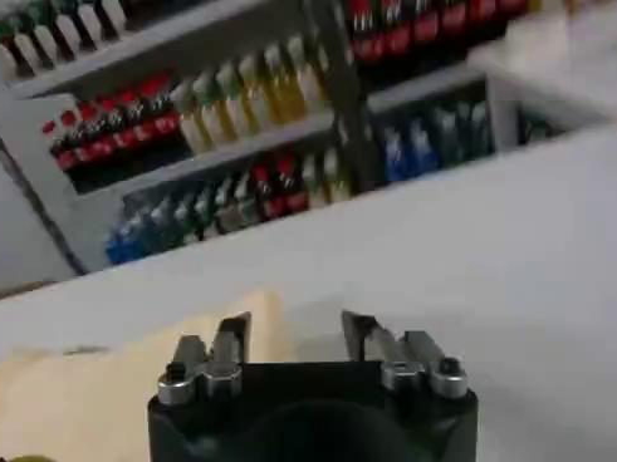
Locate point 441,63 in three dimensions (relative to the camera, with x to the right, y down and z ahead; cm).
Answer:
(35.3, -44.6, 113.0)

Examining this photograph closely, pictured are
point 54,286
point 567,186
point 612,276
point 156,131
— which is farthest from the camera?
point 156,131

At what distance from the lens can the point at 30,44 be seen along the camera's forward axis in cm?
115.0

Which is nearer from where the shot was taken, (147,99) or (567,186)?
(567,186)

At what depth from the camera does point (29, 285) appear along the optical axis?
225.6 centimetres

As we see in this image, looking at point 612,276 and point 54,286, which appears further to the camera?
point 54,286

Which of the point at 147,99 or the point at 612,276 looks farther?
the point at 147,99

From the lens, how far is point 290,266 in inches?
15.33

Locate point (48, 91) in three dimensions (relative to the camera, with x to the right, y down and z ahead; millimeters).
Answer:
(-855, -459, 1322)

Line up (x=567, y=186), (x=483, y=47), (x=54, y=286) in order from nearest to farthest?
(x=567, y=186) → (x=54, y=286) → (x=483, y=47)

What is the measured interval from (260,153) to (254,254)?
1.019 meters

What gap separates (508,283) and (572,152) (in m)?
0.206

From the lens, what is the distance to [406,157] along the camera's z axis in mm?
1225

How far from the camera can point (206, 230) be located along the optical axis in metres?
1.341

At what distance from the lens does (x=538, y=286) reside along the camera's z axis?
10.78 inches

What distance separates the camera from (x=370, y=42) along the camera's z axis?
1.090 m

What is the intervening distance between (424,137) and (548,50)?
1.497ft

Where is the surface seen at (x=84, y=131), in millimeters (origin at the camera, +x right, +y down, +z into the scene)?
(-681, -303, 1231)

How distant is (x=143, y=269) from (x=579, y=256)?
433mm

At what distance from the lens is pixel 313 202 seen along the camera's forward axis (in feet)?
4.193

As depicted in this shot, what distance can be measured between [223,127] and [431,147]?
0.603m

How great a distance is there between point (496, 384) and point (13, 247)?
2574 millimetres

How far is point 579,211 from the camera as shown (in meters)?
0.328
